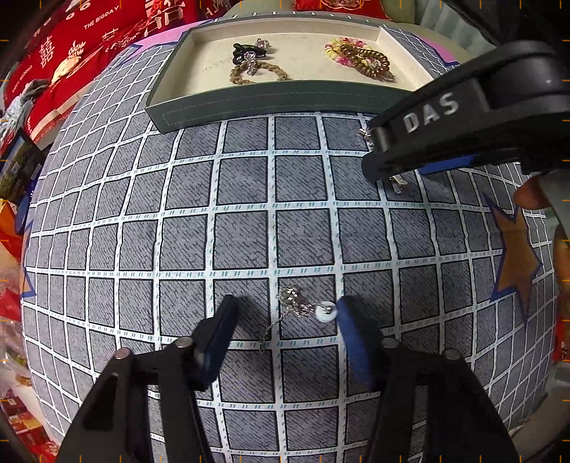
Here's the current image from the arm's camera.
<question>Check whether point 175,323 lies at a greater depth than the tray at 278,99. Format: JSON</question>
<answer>{"result": false}</answer>
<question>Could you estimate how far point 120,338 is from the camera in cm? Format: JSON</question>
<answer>{"result_cm": 10.5}</answer>
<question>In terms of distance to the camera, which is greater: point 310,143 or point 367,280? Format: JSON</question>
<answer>{"result": "point 310,143"}</answer>
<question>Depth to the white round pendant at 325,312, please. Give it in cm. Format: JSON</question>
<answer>{"result_cm": 11.3}</answer>
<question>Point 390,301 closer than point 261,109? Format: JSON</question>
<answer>{"result": true}</answer>
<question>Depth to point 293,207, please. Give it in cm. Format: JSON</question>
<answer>{"result_cm": 12.7}</answer>
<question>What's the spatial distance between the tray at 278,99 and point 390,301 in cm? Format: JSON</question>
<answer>{"result_cm": 15.8}</answer>
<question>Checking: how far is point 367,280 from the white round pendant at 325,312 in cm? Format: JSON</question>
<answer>{"result_cm": 3.0}</answer>
